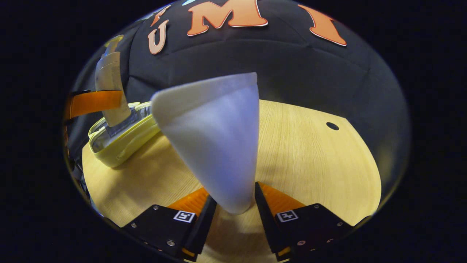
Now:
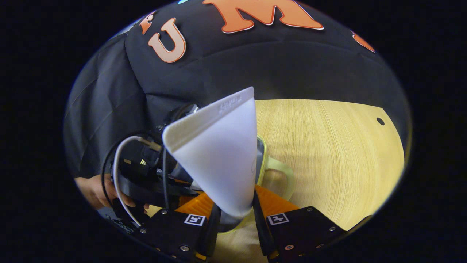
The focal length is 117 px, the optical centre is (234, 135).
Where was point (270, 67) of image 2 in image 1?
[212, 64]
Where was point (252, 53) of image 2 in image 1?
[201, 52]
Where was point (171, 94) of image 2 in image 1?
[146, 79]
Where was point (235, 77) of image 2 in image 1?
[187, 72]
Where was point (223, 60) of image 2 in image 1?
[182, 57]
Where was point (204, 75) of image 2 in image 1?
[169, 68]
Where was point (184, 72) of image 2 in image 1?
[158, 63]
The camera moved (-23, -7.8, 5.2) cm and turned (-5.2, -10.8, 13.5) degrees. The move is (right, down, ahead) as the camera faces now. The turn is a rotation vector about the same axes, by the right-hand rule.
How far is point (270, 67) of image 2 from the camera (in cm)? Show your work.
Same point in image 1: (212, 64)
Lens distortion: too large to triangulate
Depth ≈ 34.5 cm
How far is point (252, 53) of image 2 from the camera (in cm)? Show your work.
Same point in image 1: (201, 52)
Lens distortion: too large to triangulate
Depth ≈ 31.5 cm
